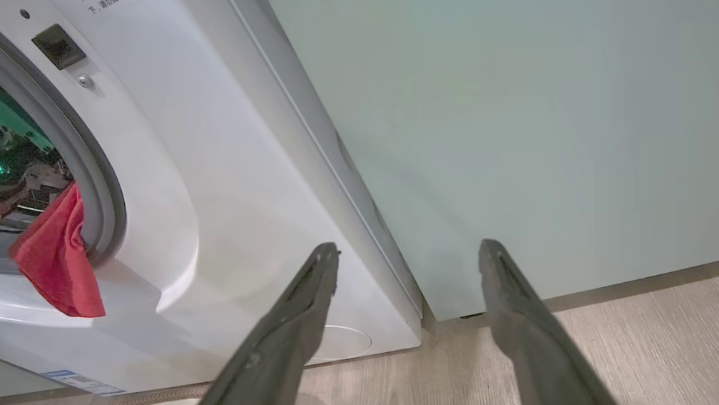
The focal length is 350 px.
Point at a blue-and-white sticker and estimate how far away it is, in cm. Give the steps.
Location: (61, 376)
Edge pixels: (50, 371), (116, 394)
Size in pixels = √((116 − 50)² + (394 − 371)²) = 70 px
Actual size ≈ 11.3 cm
Distance = focal length × actual size ÷ size in pixels = 350 × 11.3 ÷ 70 = 56.5 cm
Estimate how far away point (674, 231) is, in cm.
34.9
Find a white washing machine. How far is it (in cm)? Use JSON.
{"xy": [115, 33], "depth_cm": 18.3}
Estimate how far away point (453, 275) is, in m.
0.374
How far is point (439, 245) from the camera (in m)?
0.337
